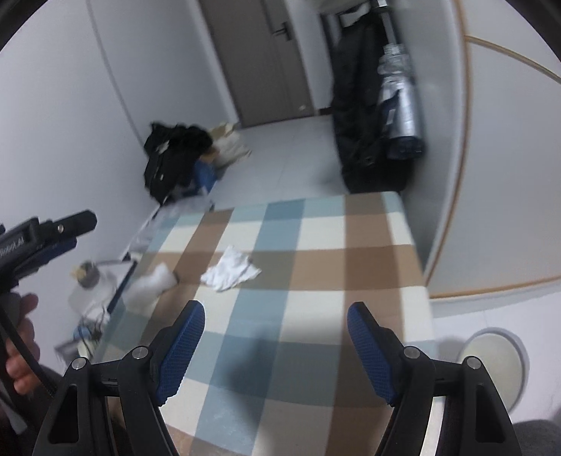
A straight line from the tissue located at (231,274) to the roll located at (150,284) would be 4.7 inches long.
In the real scene, the cloth located at (309,282) and the point at (312,316) are separated by 1.7 inches, point to point.
Seen from the camera, the point at (312,316) lies at a depth of 9.0 inches.
Comparing the point at (308,75) with the cloth located at (309,282), the nearer to the camera is the cloth located at (309,282).
Seen from the camera, the tissue located at (231,274) lies at a depth of 11.2 inches.
The camera is separated from the roll located at (150,284) by 11.0 inches.
The straight-line distance between the point at (271,297) and the point at (240,53) is 98.7 inches.
From the lens, the point at (240,53) is about 74.0 inches away.
